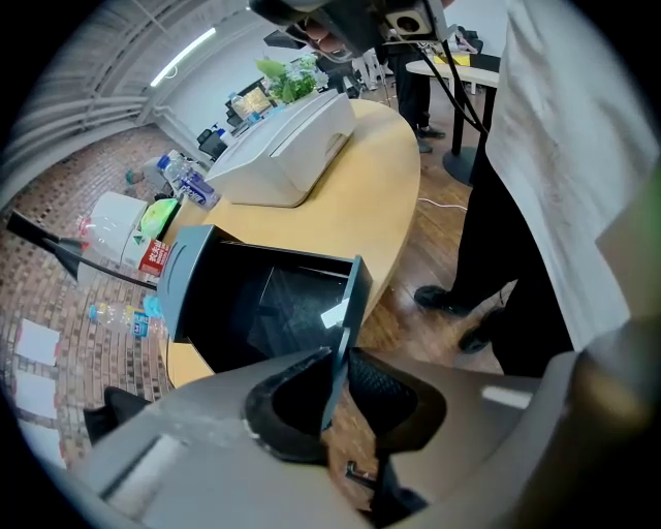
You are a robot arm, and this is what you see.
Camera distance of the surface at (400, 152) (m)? About 0.167 meters
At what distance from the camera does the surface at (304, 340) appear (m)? About 0.129 meters
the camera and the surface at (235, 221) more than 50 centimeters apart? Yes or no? No
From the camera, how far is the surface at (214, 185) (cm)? About 25.0 centimeters
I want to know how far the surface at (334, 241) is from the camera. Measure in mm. About 155 millimeters
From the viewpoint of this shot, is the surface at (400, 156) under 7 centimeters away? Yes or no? No
